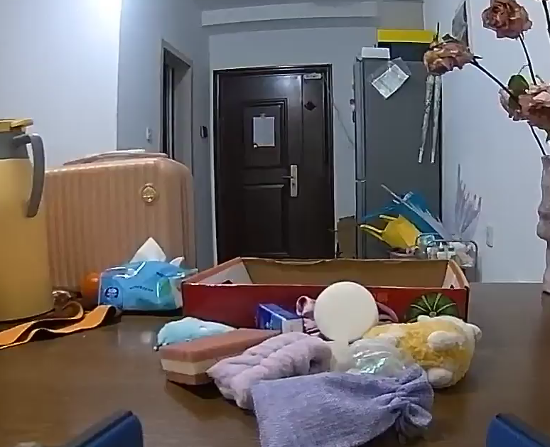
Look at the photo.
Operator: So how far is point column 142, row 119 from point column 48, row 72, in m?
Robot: About 0.738 m
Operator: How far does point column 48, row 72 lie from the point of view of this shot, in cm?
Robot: About 308.4 cm
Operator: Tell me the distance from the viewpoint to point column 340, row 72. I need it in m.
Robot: About 4.986 m
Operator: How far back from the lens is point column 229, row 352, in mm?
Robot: About 454 mm
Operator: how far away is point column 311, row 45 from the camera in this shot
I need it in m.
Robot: About 4.985 m
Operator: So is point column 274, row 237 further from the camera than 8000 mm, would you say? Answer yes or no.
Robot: No
